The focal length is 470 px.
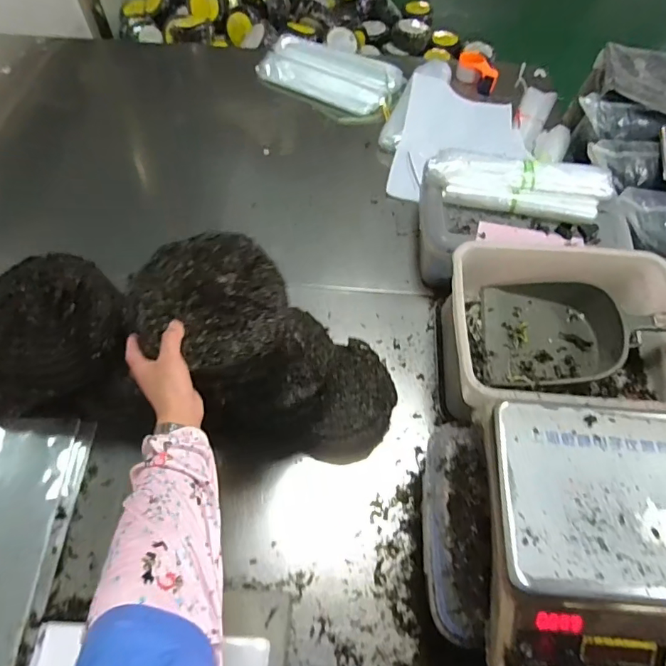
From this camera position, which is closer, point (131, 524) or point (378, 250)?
point (131, 524)

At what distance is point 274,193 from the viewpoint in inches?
49.03

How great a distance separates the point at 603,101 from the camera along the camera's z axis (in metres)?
1.235

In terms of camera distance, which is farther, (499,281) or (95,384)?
(499,281)

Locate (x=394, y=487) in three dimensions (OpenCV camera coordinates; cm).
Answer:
(11.2, 28.1, 85.4)

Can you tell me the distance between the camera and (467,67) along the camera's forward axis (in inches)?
59.24

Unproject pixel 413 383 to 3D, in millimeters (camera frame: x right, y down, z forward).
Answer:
(166, 104, 972)

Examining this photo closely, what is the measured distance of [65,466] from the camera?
33.77 inches

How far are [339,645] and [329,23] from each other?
2.615m

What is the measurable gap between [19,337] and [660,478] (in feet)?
3.014

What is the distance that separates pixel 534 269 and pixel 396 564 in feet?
1.944

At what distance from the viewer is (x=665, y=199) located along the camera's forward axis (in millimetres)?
1013

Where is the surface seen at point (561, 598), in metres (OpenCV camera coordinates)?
(0.261, 0.302, 0.533)

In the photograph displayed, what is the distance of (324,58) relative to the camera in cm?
149.5

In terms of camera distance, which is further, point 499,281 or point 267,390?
point 499,281

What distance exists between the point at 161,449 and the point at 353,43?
244.5cm

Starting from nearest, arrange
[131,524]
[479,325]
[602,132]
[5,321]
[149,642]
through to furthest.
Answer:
[149,642]
[131,524]
[5,321]
[479,325]
[602,132]

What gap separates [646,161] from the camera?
1.129m

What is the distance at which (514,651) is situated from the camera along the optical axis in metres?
0.552

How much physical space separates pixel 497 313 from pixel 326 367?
1.169ft

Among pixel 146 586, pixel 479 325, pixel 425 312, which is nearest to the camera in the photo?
pixel 146 586

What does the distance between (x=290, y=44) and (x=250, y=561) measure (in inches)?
61.08

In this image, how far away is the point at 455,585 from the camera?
62.7cm
